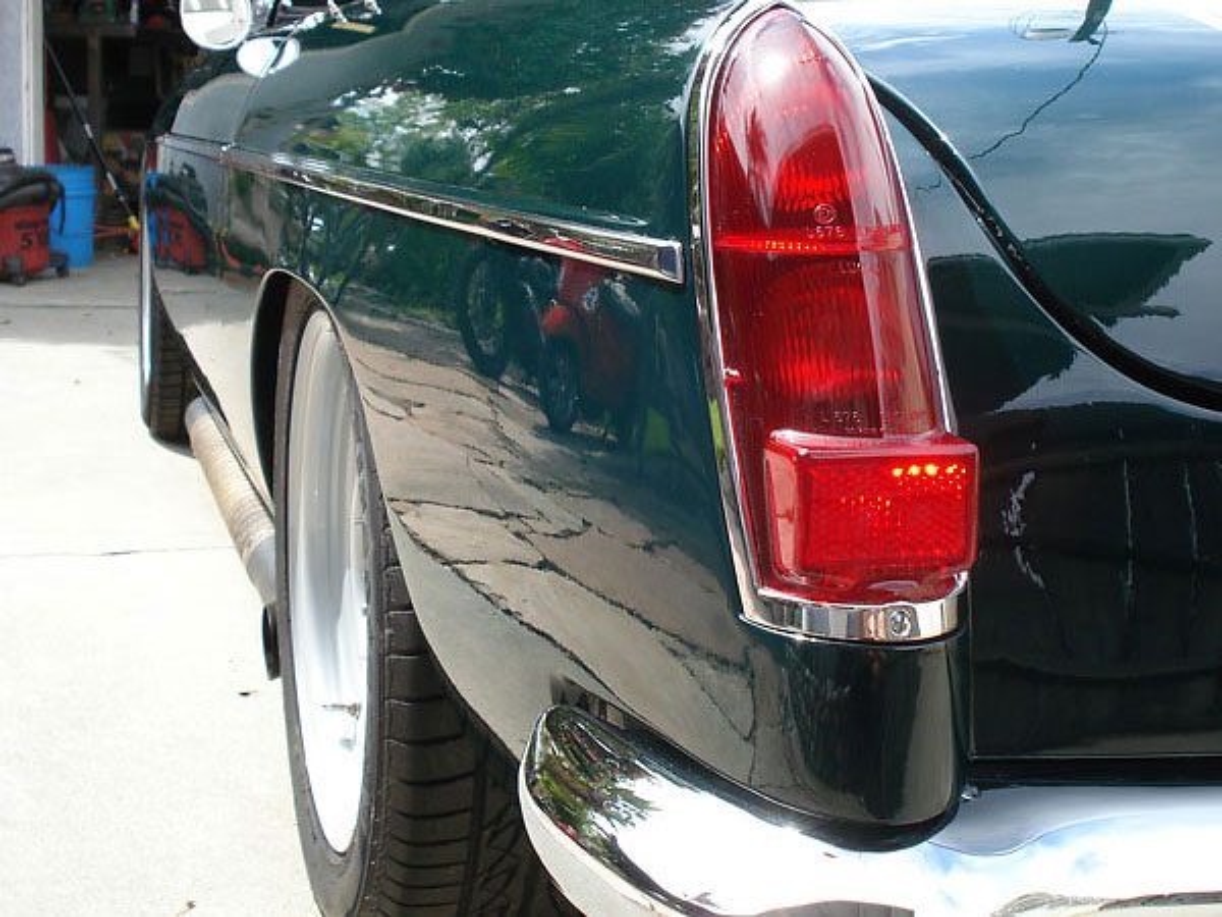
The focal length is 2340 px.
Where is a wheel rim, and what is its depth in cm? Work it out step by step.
Pixel: (328, 577)
Edges: (320, 312), (337, 850)
Size in the image = √((337 - 320)² + (850 - 312)²) = 538 px
Real size ≈ 34.4 cm
Distance = focal length · real size / size in the image = 2340 · 34.4 / 538 = 149.6 cm
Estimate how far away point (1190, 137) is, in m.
1.055
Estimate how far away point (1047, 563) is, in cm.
103.3
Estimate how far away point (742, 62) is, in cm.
102.2
